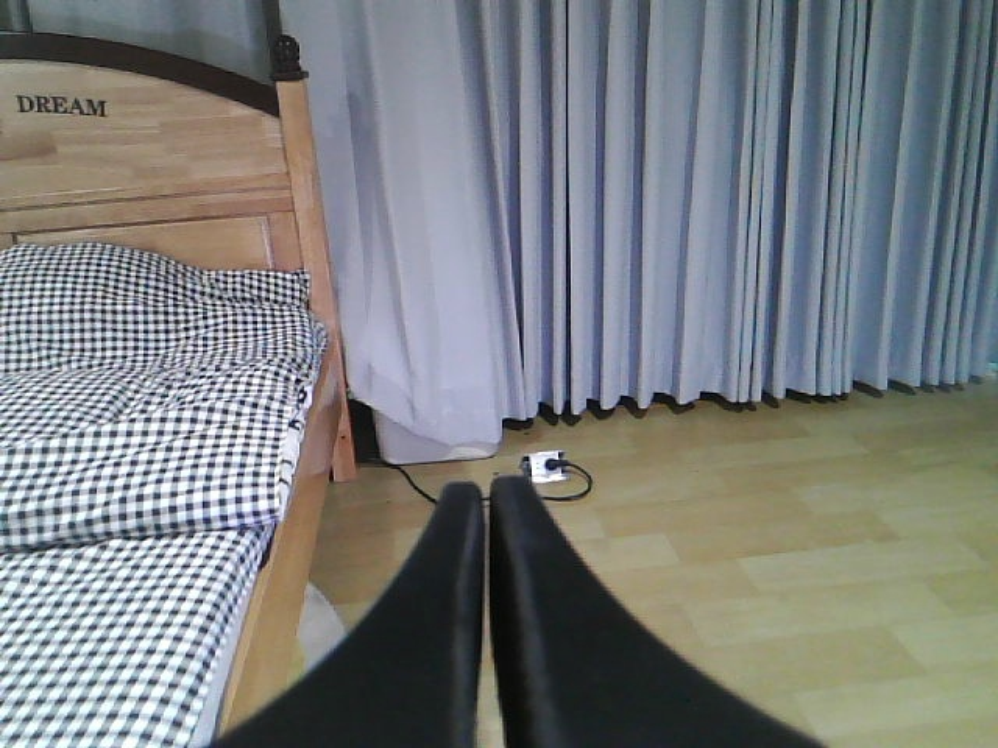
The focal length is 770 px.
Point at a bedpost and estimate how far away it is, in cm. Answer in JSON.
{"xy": [289, 77], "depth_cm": 173.8}
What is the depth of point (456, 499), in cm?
11.1
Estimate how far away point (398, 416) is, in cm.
202.1
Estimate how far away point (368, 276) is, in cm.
201.8
